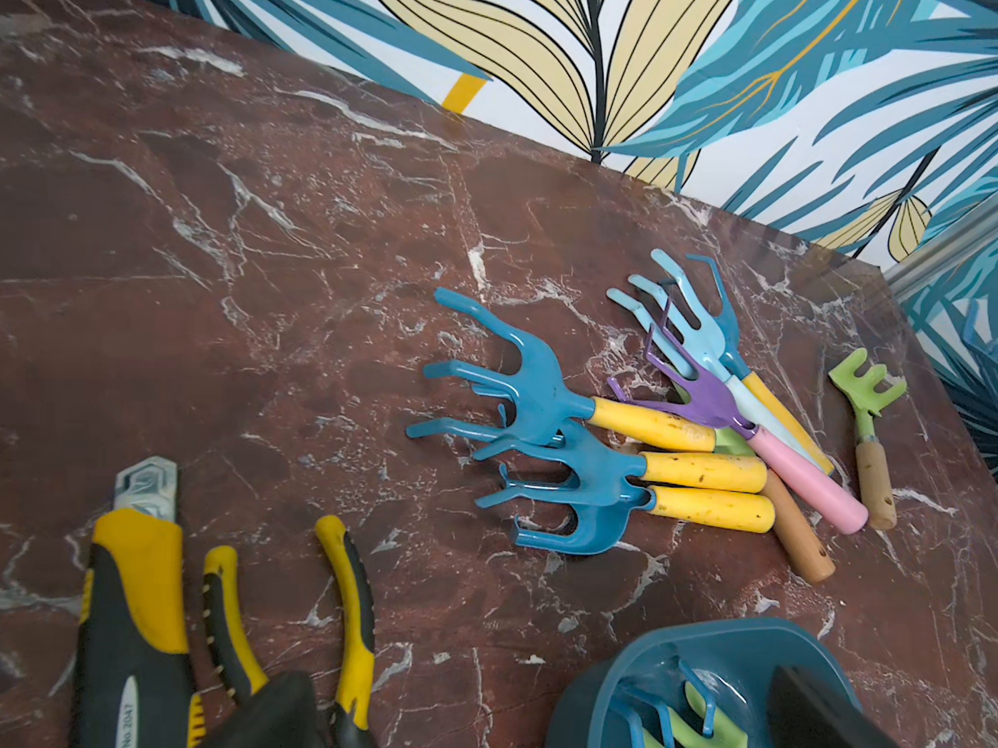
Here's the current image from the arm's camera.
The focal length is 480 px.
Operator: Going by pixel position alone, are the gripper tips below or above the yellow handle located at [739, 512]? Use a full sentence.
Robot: In the image, the gripper tips are below the yellow handle located at [739, 512].
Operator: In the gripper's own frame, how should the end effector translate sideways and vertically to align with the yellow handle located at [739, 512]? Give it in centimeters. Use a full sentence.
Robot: The alignment correction needed for the yellow handle located at [739, 512] in the gripper frame is 13.8cm to the right and 11.8cm down.
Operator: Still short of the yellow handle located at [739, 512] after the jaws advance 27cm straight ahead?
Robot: No
